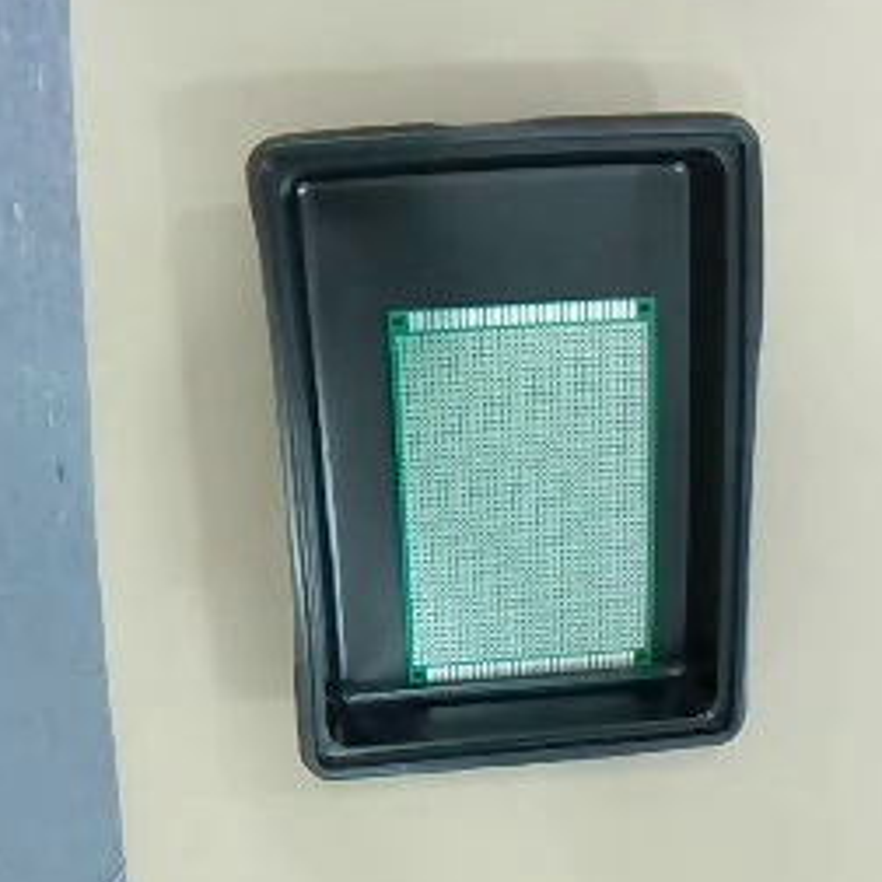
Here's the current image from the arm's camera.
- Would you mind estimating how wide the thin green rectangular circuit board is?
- 7.7 centimetres
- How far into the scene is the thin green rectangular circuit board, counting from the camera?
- 37.9 centimetres
